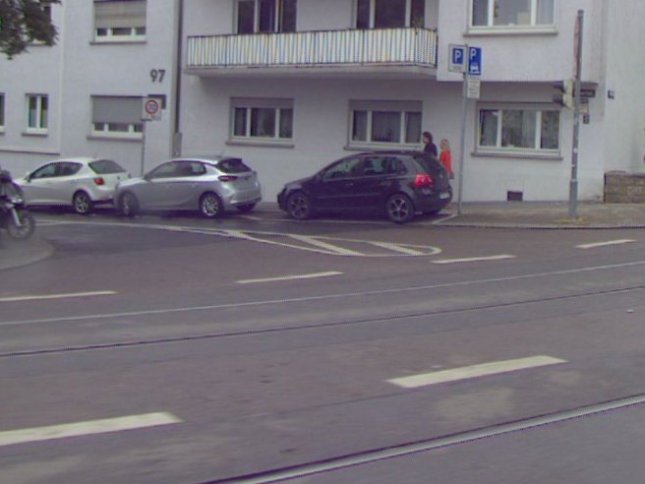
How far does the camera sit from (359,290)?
9.82 metres

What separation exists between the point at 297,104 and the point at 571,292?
1745cm

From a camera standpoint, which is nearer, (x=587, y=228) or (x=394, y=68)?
(x=587, y=228)

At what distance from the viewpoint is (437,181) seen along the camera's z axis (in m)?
21.4

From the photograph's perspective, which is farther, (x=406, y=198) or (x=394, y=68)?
(x=394, y=68)

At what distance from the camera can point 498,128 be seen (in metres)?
24.0

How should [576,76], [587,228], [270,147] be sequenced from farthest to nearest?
[270,147] > [576,76] > [587,228]

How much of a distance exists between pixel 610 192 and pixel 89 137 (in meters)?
15.8

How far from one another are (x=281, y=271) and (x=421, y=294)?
2211 mm

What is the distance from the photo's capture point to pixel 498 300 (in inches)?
369

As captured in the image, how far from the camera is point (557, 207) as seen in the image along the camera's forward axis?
2043 centimetres

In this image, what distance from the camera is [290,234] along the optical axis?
1584 centimetres

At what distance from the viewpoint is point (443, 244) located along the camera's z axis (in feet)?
47.3

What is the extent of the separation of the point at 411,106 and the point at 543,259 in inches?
529

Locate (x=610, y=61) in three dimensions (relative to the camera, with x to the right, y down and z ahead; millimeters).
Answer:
(6892, -4157, 23109)

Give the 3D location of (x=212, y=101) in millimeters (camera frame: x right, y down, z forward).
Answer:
(-3185, -3920, 27806)

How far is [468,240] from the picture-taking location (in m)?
15.0

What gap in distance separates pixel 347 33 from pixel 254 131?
15.1ft

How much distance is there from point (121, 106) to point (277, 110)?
5.38m

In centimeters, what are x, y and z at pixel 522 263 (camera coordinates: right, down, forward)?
(248, 24, 1219)

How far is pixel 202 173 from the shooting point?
23.5m

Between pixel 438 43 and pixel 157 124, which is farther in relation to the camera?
pixel 157 124

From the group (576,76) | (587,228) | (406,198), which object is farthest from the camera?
(576,76)
